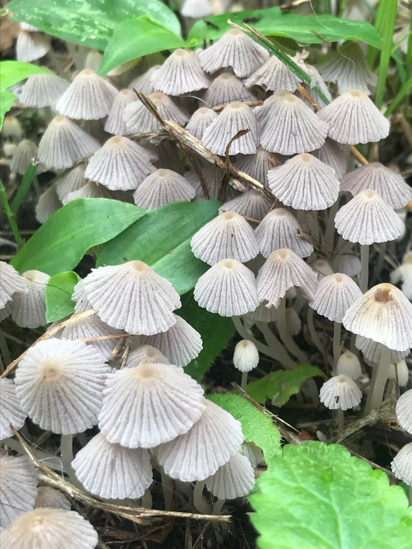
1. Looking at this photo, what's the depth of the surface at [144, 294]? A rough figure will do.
10 centimeters
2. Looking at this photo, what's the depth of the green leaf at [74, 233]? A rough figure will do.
13 centimeters
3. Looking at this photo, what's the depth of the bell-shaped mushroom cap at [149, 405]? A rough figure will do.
9 centimeters
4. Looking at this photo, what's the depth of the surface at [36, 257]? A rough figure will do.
13 centimeters
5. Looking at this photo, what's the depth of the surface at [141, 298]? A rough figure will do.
10 centimeters
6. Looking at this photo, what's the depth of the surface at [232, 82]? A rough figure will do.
13 centimeters
